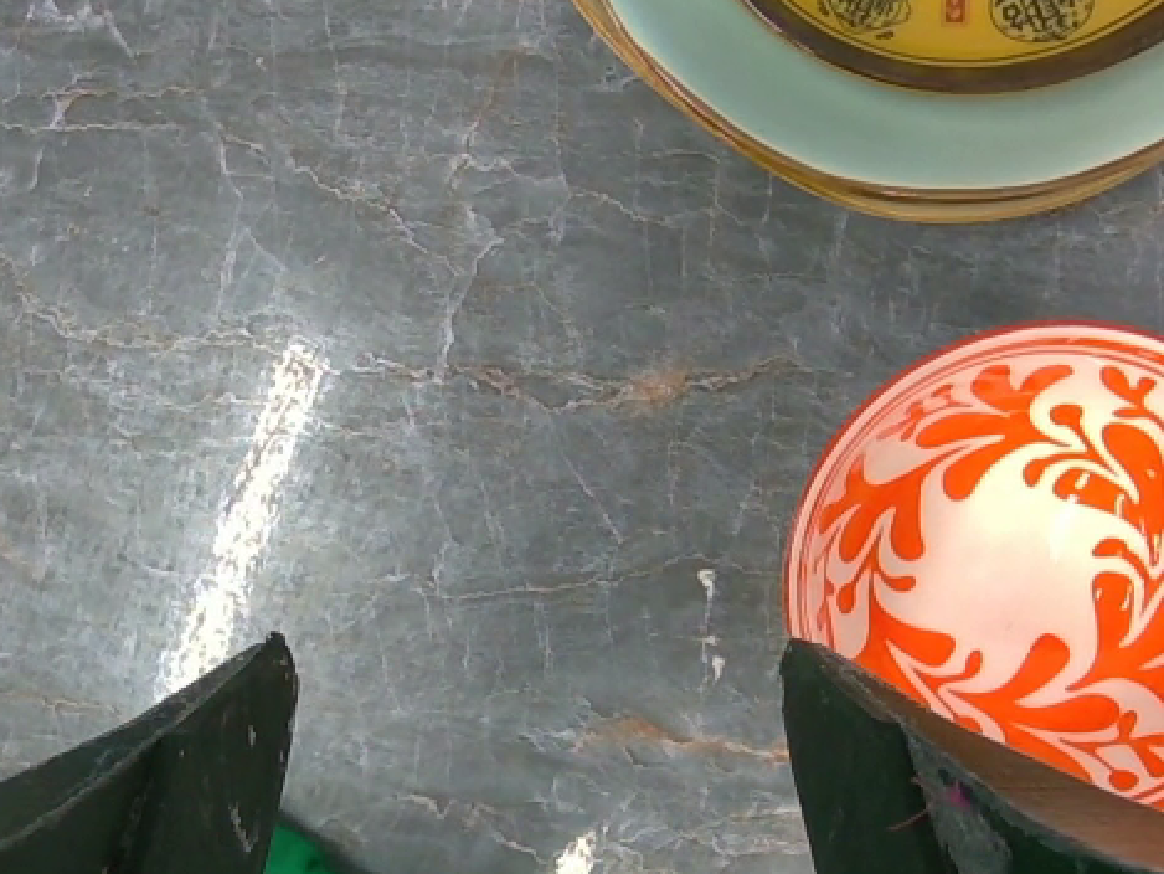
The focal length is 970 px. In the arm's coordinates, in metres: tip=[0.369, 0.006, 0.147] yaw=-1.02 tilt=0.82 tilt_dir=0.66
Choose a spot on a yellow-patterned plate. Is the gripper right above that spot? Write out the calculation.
Yellow-patterned plate: pixel (981, 13)
Going straight down, the gripper lands at: (593, 583)
Offset right in the picture: about 0.096 m
Offset up in the picture: about 0.141 m
Picture right, in the arm's axes = (cos(yaw), sin(yaw)) = (cos(-1.02), sin(-1.02)) = (0.523, -0.852)
Picture up, in the arm's axes = (-sin(yaw), cos(yaw)) = (0.852, 0.523)
Move = offset right * picture right + offset up * picture up = 0.096 * (0.523, -0.852) + 0.141 * (0.852, 0.523) = (0.170, -0.008) m
Target = tip + move = (0.369, 0.006) + (0.170, -0.008) = (0.539, -0.002) m
Distance to move = sqrt(0.170^2 + (-0.008)^2) = 0.170 m
Lined up (within 0.02 m)? 0.170 >= 0.02, so no
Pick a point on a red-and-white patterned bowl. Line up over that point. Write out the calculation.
Red-and-white patterned bowl: pixel (1063, 535)
Going straight down, the gripper lands at: (593, 583)
Offset right in the picture: about 0.122 m
Offset up in the picture: about 0.015 m
Picture right, in the arm's axes = (cos(yaw), sin(yaw)) = (cos(-1.02), sin(-1.02)) = (0.523, -0.852)
Picture up, in the arm's axes = (-sin(yaw), cos(yaw)) = (0.852, 0.523)
Move = offset right * picture right + offset up * picture up = 0.122 * (0.523, -0.852) + 0.015 * (0.852, 0.523) = (0.077, -0.096) m
Target = tip + move = (0.369, 0.006) + (0.077, -0.096) = (0.446, -0.090) m
Distance to move = sqrt(0.077^2 + (-0.096)^2) = 0.123 m
Lined up to begin with (within 0.02 m)? 0.123 >= 0.02, so no
